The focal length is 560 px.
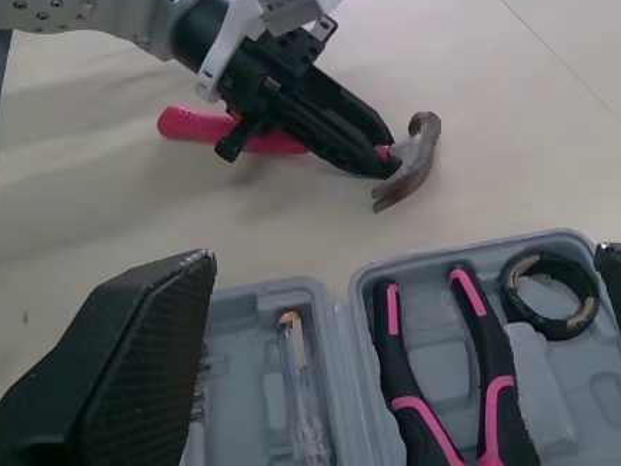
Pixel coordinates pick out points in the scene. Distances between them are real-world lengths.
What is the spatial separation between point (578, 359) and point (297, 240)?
153 millimetres

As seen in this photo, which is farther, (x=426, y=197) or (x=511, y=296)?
(x=426, y=197)

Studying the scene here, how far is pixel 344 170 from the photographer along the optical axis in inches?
13.03

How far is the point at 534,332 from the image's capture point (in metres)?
0.247

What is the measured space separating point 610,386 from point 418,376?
3.18 inches

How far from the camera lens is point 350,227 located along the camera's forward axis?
315 mm

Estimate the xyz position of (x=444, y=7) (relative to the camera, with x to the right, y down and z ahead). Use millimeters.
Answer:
(113, -190, 459)

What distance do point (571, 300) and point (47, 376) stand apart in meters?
0.248

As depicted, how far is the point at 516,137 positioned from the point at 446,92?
65 mm

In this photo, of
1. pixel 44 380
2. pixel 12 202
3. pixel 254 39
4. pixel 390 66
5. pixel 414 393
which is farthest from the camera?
pixel 390 66

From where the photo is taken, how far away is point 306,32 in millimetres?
306

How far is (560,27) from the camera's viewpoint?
0.424 metres

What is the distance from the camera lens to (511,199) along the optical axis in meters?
0.316

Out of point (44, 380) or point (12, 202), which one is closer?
point (44, 380)

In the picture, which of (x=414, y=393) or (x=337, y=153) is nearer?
(x=414, y=393)

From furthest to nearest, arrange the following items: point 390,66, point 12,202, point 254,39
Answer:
point 390,66, point 12,202, point 254,39

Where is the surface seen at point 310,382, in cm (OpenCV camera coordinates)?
(0.1, 6.4, 24.6)

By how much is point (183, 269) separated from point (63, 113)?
1.220ft

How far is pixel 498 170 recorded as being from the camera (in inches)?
13.08

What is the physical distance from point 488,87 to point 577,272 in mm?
174

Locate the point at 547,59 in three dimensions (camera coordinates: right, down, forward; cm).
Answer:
(17.6, -12.9, 40.0)

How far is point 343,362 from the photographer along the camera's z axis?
24.6cm

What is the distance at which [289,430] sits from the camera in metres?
0.235
